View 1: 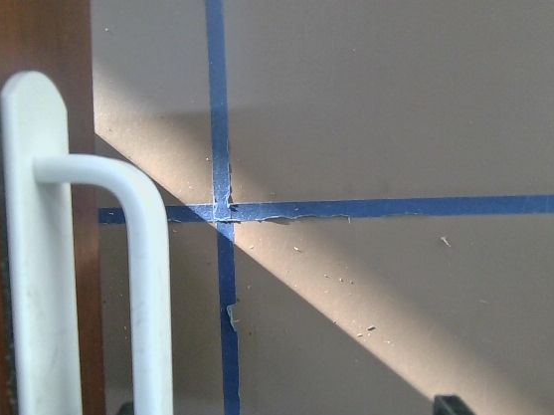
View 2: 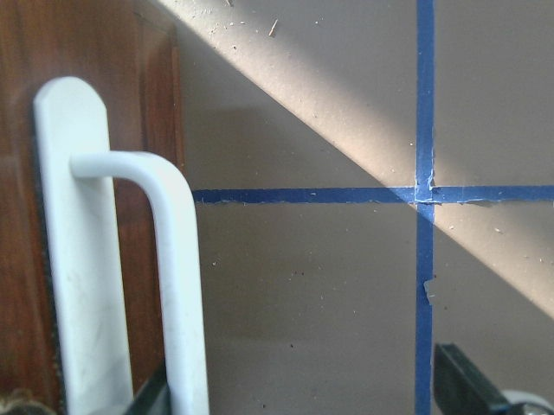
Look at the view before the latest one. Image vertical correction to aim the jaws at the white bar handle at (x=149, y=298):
up
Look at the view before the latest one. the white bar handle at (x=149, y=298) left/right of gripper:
left
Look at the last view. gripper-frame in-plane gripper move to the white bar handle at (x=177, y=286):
left 4.1 centimeters, up 4.0 centimeters
